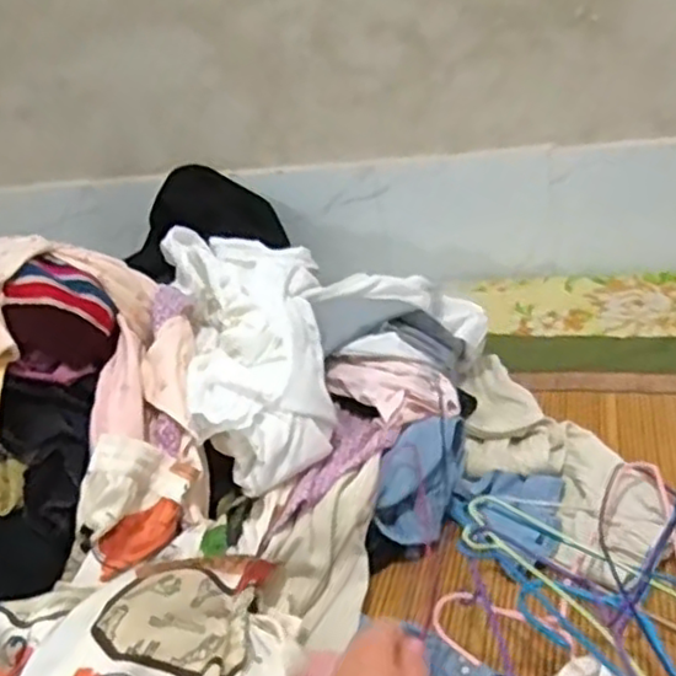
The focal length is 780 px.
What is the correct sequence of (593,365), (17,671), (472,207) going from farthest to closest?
(472,207) > (593,365) > (17,671)

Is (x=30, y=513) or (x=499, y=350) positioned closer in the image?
(x=30, y=513)

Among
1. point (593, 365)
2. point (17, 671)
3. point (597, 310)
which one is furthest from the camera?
point (597, 310)

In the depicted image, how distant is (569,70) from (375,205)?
40.8 cm

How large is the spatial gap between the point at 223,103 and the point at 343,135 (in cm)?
25.2

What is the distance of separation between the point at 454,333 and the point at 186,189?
671 mm

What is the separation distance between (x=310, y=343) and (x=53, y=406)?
11.40 inches

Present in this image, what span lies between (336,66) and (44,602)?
103.1 centimetres

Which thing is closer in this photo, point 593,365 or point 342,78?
point 593,365

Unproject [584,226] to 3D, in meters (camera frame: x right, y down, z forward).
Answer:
(0.431, -0.195, 1.363)

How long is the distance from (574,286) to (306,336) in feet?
2.099

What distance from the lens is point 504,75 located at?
1292 mm

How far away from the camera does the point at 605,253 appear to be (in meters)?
1.375

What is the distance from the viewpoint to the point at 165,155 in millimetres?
1589

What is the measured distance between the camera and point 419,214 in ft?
4.700

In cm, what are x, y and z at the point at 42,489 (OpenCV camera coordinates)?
(-26.9, 13.8, 71.1)

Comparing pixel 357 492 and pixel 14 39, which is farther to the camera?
pixel 14 39

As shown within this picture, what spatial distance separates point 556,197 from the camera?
4.426ft

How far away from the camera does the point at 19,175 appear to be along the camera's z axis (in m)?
1.719

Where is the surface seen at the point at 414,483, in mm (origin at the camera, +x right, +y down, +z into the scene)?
(78, 148, 797)

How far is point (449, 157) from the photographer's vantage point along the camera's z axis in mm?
1382

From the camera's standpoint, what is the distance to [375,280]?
103.9cm

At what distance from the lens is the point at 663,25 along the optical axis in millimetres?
1175
